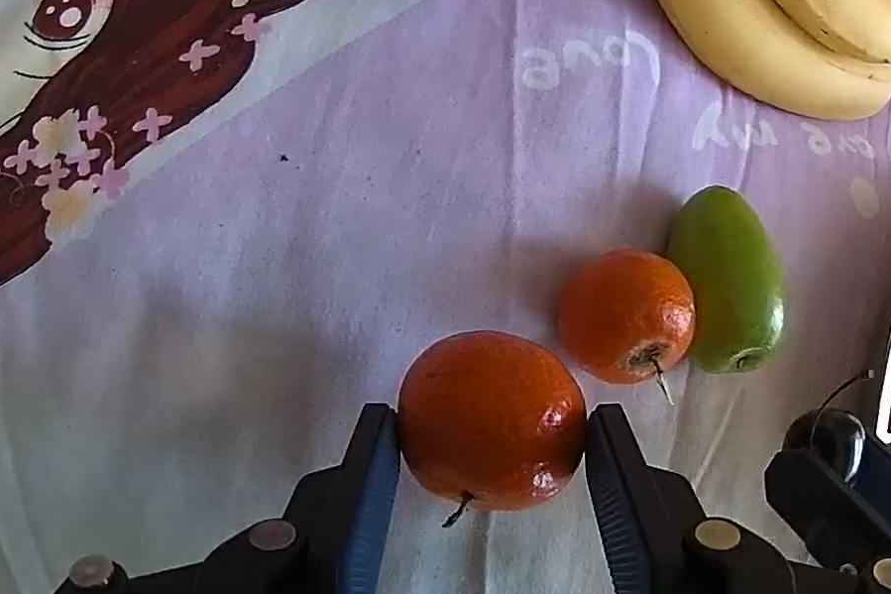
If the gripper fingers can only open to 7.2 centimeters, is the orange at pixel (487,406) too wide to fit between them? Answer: No.
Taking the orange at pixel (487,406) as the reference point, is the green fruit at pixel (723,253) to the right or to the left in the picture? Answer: Right.
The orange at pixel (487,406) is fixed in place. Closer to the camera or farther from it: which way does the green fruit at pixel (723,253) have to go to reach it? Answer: Closer.
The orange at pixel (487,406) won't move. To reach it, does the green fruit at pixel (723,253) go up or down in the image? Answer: Down.
